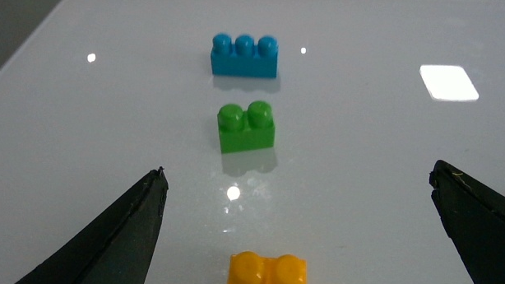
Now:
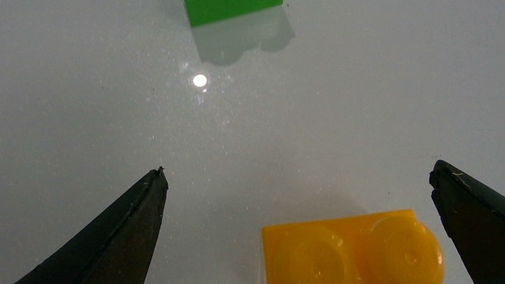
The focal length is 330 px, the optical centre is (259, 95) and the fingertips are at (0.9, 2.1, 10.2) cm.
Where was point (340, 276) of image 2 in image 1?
[256, 272]
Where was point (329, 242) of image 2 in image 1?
[255, 259]
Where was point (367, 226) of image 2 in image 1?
[276, 259]
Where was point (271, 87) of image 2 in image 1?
[257, 192]
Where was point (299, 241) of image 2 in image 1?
[242, 256]
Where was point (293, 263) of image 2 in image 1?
[237, 263]
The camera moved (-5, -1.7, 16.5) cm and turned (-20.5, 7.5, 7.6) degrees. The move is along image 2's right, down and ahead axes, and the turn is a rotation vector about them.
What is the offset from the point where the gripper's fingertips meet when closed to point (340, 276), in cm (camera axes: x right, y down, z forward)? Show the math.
Same point in image 1: (256, 272)
Lens distortion: small
Without the rotation = (256, 272) rotated by (20.5, -7.5, -7.6) degrees = (229, 142)
Shift in y = 142 - 276 = -134 px
Pixels from centre = 142 - 95 = 47 px
Depth = (focal length * move down - pixels from centre * move ahead) / shift = (330 * (-1.7) - 47 * 16.5) / (-134) = (-561 - 775.5) / (-134) = -1336.5 / (-134) = 10.0 cm
Right of the camera = (x - centre x) * depth / focal length = (340 - 259) * 10.0 / 330 = 2.5 cm
Down from the camera = (y - centre y) * depth / focal length = (276 - 95) * 10.0 / 330 = 5.5 cm
From the fingertips = (right, down, depth) - fingertips = (2.5, 5.5, 10.0) - (0.9, 2.1, 10.2) = (1.6, 3.4, -0.2) cm
Would closing now pinch that exact spot? no
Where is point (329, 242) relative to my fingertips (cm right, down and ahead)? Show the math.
Same point in image 1: (255, 259)
Lens distortion: small
Without the rotation = (255, 259) rotated by (20.5, -7.5, -7.6) degrees = (226, 132)
Shift in y = 132 - 242 = -110 px
Pixels from centre = 132 - 95 = 37 px
Depth = (focal length * move down - pixels from centre * move ahead) / shift = (330 * (-1.7) - 37 * 16.5) / (-110) = (-561 - 610.5) / (-110) = -1171.5 / (-110) = 10.7 cm
Right of the camera = (x - centre x) * depth / focal length = (329 - 259) * 10.7 / 330 = 2.3 cm
Down from the camera = (y - centre y) * depth / focal length = (242 - 95) * 10.7 / 330 = 4.8 cm
From the fingertips = (right, down, depth) - fingertips = (2.3, 4.8, 10.7) - (0.9, 2.1, 10.2) = (1.4, 2.7, 0.5) cm
Would closing now pinch that exact spot? no
